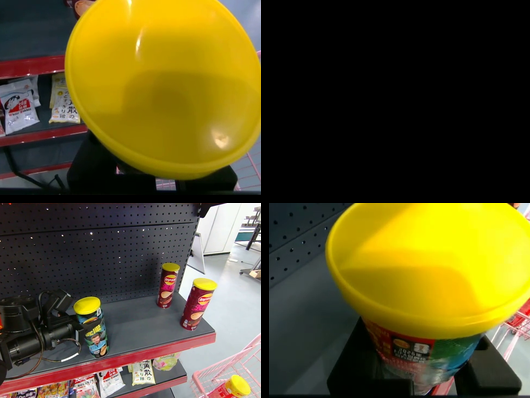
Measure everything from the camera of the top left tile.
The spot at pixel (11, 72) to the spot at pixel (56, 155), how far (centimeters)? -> 81.9 cm.
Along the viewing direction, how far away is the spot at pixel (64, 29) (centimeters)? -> 45.6 cm.
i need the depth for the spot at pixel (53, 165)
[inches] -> 42.0 in.
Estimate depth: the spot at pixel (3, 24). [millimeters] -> 460 mm.
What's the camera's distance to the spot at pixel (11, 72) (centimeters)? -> 40.5 cm.
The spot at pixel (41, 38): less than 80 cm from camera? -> Yes.
